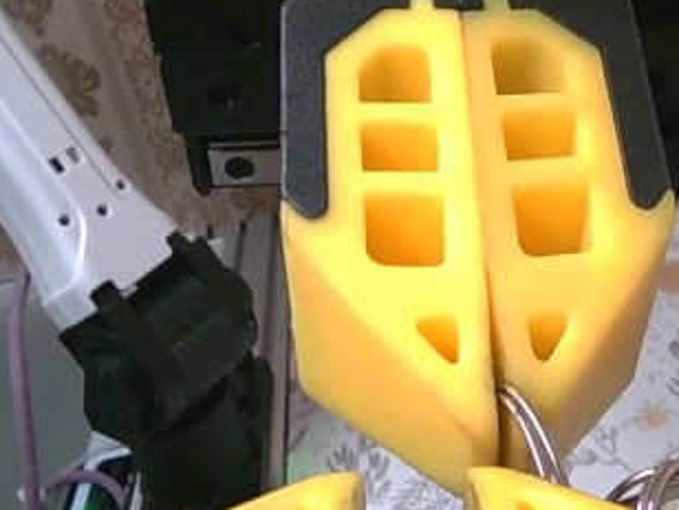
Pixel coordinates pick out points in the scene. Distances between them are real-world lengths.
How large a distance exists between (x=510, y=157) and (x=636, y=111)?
1.8cm

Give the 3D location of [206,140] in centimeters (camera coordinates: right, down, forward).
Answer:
(-2.6, -2.3, 17.3)

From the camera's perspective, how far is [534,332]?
102 mm

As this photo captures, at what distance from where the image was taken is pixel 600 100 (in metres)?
0.113

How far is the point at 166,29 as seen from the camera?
5.80 inches

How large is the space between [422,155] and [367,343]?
0.027 m

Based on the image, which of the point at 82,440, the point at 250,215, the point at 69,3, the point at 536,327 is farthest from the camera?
the point at 250,215

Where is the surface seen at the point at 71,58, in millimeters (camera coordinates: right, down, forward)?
(-217, -160, 706)

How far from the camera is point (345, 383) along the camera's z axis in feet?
0.375

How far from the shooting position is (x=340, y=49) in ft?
0.387

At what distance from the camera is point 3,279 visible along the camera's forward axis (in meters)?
0.792

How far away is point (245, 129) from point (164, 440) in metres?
0.319

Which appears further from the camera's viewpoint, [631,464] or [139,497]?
[139,497]

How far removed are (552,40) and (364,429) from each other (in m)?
0.059

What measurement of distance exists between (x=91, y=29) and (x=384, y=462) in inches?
16.56

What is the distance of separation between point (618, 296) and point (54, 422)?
56.4 centimetres

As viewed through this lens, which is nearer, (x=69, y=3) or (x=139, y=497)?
(x=139, y=497)

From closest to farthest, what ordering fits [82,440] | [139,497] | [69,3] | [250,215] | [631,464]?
[631,464] → [139,497] → [82,440] → [69,3] → [250,215]

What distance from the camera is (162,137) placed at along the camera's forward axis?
745mm

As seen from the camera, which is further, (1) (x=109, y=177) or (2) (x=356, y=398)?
(1) (x=109, y=177)

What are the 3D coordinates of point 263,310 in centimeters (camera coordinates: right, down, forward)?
(-5.6, 4.0, 66.2)

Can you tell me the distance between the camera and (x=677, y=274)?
22.77 inches

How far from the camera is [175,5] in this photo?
0.144 m
